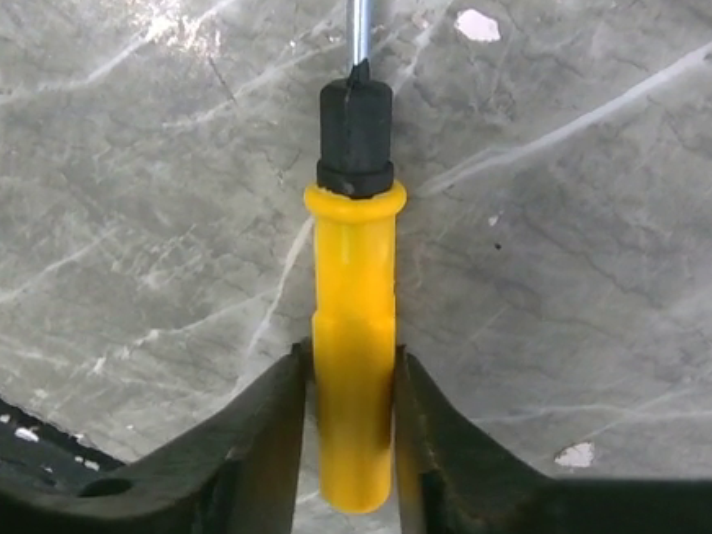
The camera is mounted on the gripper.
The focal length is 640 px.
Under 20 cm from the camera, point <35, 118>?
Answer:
yes
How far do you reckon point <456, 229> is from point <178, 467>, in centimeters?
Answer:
Measured point to point, point <456, 229> and point <178, 467> are 7.6 cm apart.
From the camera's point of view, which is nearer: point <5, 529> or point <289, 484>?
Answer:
Of point <289, 484> and point <5, 529>, the one nearer the lens is point <5, 529>.
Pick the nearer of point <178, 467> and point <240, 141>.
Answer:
Depth-wise, of point <178, 467> and point <240, 141>, the nearer is point <178, 467>.
